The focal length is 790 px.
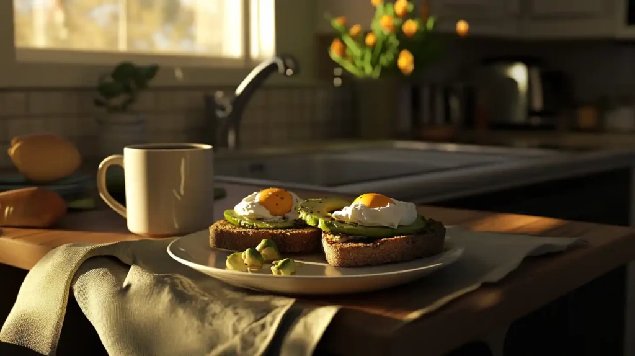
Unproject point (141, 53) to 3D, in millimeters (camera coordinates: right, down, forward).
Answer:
(-494, -348, 2207)

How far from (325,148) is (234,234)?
1.50m

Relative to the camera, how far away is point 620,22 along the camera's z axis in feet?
10.0

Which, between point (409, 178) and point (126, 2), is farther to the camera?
point (126, 2)

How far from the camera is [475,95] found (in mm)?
3205

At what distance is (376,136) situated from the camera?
2672 millimetres

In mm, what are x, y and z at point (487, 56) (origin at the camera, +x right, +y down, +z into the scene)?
(771, -551, 3582)

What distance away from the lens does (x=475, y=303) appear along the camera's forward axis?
684mm

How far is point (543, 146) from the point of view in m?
2.51

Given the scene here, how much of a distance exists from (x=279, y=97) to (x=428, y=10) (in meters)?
0.53

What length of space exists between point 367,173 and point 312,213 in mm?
1385

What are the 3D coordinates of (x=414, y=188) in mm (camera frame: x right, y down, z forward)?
(193, 20, 1569)

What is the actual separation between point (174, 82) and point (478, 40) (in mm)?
1767

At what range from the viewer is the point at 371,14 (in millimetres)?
2502

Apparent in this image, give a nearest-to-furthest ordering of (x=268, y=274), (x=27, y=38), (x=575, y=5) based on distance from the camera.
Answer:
(x=268, y=274) < (x=27, y=38) < (x=575, y=5)

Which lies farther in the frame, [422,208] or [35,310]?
[422,208]

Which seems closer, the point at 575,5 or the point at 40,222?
the point at 40,222

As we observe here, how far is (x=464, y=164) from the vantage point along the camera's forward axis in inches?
76.8

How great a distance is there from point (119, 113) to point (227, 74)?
1.62ft

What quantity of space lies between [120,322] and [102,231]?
0.30 meters

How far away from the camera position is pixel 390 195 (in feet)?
5.01

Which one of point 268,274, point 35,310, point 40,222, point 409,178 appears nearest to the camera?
point 268,274

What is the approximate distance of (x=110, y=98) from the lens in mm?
1944
